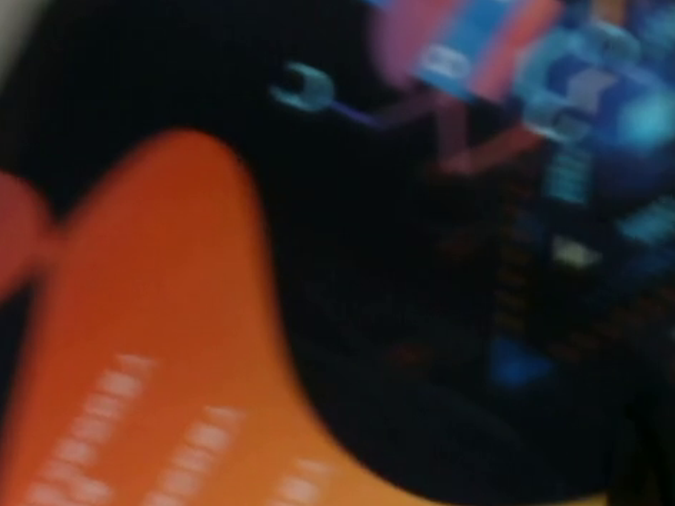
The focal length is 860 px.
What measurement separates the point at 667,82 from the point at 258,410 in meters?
0.07

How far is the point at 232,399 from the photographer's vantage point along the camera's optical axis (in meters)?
0.13

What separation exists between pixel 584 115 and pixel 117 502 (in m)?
0.09

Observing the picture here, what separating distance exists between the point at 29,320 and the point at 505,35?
8.0cm

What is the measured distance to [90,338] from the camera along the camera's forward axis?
0.420ft

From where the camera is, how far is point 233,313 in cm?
12.6

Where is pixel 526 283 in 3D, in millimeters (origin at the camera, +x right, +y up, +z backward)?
(27, -4, -122)

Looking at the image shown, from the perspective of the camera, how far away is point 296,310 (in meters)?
0.13

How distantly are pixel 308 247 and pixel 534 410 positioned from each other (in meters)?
0.04

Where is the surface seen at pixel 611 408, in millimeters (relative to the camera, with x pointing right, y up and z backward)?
(38, -22, -122)

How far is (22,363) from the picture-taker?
129 mm

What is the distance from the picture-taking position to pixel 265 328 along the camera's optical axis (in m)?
0.13

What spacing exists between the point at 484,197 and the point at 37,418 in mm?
72

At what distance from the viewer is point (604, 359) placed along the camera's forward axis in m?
0.12

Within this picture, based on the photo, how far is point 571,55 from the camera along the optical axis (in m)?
0.12

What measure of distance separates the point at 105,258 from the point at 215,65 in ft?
0.11

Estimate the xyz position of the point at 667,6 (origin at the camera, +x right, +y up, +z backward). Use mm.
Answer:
(45, 34, -118)

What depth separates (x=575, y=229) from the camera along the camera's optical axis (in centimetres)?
12.1
